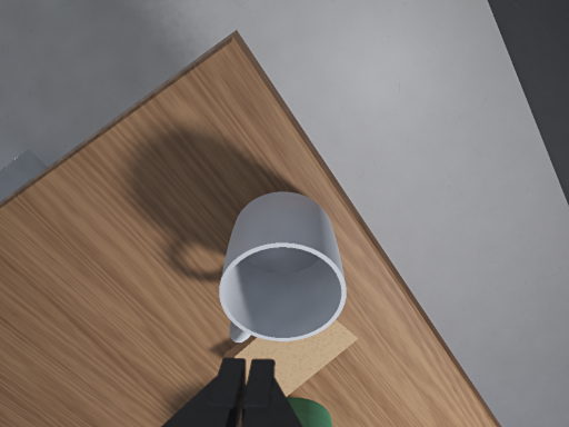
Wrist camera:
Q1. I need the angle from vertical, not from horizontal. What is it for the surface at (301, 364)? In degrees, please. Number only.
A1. 81

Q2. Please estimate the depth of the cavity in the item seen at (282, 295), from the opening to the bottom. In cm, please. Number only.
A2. 6.7

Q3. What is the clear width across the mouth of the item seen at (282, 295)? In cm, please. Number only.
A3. 7.5

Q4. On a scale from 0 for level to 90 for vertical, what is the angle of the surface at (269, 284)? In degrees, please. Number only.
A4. 86

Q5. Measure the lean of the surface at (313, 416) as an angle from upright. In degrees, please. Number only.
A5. 4

